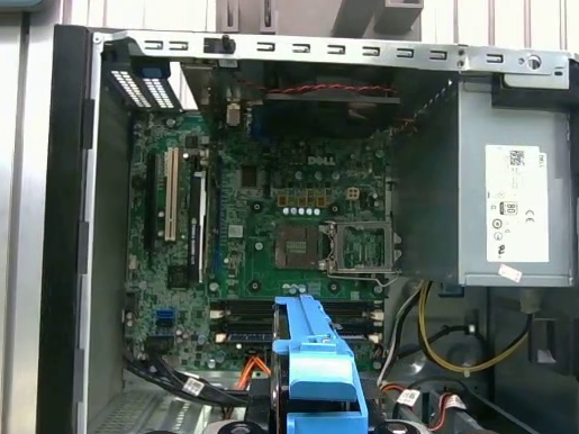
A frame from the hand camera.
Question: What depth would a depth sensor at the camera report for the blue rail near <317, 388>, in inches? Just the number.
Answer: 4.6

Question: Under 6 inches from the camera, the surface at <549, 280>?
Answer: no

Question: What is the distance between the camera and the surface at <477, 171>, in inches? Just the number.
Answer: 11.7

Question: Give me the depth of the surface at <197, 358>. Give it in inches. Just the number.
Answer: 16.1

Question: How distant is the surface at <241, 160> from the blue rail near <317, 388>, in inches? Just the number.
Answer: 13.1

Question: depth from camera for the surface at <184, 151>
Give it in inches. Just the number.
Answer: 16.7

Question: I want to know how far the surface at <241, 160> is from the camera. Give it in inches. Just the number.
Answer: 16.9

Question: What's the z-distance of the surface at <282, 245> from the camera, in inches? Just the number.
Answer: 16.6

